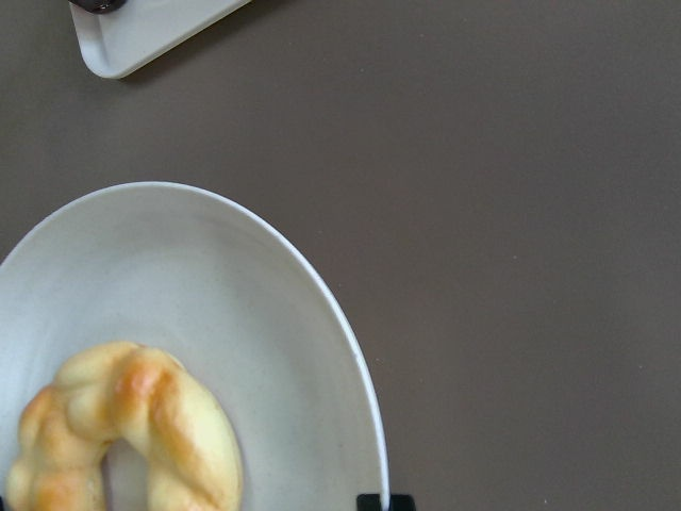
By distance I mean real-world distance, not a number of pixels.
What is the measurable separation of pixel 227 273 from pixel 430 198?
152 mm

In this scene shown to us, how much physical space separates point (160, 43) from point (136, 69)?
31 millimetres

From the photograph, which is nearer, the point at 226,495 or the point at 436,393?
the point at 226,495

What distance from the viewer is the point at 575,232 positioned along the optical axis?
0.271 m

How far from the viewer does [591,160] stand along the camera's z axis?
26.7cm

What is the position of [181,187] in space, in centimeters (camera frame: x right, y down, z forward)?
(-6.1, -2.5, 18.7)

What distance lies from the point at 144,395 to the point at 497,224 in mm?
207

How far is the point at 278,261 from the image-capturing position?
181 millimetres

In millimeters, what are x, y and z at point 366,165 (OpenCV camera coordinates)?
(16, -57, 316)

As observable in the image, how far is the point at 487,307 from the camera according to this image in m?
0.289

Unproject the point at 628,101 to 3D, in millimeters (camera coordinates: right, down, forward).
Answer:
(152, -81, 260)

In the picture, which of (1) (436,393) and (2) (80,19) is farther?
(2) (80,19)

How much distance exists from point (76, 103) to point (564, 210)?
1.277 ft

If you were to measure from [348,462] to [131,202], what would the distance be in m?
0.128

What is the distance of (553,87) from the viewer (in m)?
0.274

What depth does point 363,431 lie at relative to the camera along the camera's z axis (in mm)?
155

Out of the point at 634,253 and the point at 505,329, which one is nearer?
the point at 634,253

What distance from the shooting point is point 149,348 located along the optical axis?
192mm

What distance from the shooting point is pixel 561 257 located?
0.274 meters

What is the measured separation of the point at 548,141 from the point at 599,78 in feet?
0.134

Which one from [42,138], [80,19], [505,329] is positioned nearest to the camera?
[505,329]

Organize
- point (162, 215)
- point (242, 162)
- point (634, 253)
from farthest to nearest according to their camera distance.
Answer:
point (242, 162) → point (634, 253) → point (162, 215)

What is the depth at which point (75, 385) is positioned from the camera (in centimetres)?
18.5
